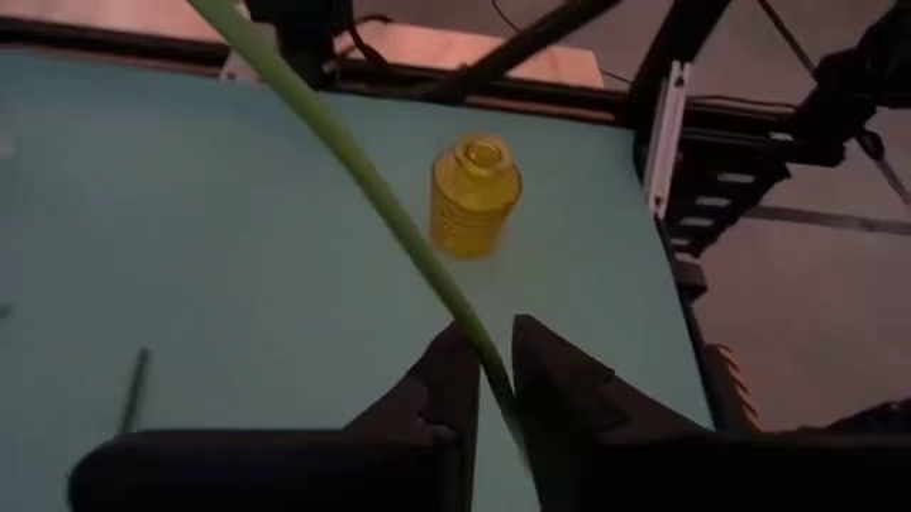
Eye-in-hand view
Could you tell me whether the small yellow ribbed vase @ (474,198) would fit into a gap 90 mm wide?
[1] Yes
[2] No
1
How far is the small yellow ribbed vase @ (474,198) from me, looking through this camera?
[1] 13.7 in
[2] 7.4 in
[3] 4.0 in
1
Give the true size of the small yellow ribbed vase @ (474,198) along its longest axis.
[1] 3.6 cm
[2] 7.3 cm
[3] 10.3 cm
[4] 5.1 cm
3
